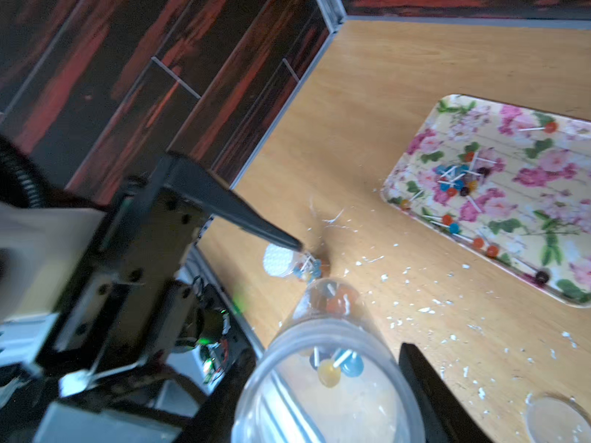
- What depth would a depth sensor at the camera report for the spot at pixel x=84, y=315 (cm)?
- The range from the camera to the spot at pixel x=84, y=315 is 13.0 centimetres.
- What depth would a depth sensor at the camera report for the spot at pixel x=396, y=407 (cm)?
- The range from the camera to the spot at pixel x=396, y=407 is 6.8 centimetres.
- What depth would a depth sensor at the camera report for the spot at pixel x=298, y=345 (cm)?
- The range from the camera to the spot at pixel x=298, y=345 is 8.2 centimetres.
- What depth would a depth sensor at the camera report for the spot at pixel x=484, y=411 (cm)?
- The range from the camera to the spot at pixel x=484, y=411 is 27.0 centimetres.
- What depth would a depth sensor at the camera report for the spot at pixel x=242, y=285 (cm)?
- The range from the camera to the spot at pixel x=242, y=285 is 56.0 centimetres.
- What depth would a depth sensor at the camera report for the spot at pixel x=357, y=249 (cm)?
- The range from the camera to the spot at pixel x=357, y=249 is 43.0 centimetres.
